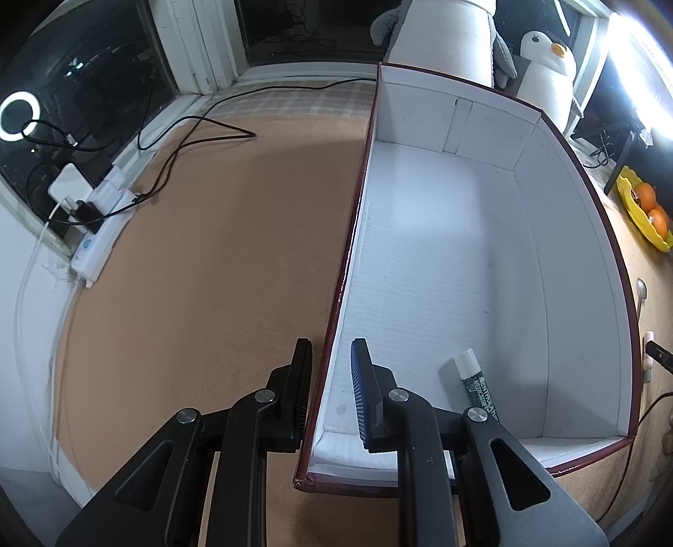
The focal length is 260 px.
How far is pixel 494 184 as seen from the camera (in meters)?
0.239

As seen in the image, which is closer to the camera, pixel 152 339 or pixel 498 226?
pixel 152 339

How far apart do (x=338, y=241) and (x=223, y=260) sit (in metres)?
0.100

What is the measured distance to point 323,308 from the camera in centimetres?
18.9

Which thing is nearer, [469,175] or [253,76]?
[469,175]

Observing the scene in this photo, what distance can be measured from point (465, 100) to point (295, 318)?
264mm

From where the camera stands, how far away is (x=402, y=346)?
0.567ft

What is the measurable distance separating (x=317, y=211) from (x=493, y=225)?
0.567 feet

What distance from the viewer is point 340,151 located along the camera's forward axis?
10.42 inches

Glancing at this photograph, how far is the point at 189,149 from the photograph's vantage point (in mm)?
293

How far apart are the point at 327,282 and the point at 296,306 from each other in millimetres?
30

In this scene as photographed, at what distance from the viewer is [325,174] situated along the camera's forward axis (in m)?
0.248

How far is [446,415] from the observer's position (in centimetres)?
7.1

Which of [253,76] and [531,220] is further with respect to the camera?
[253,76]

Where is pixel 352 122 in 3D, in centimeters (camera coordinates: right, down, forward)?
(2.7, -20.7, 29.4)

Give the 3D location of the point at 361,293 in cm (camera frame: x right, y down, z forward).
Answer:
(2.2, 1.0, 19.0)

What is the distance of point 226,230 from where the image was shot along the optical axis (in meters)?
0.224
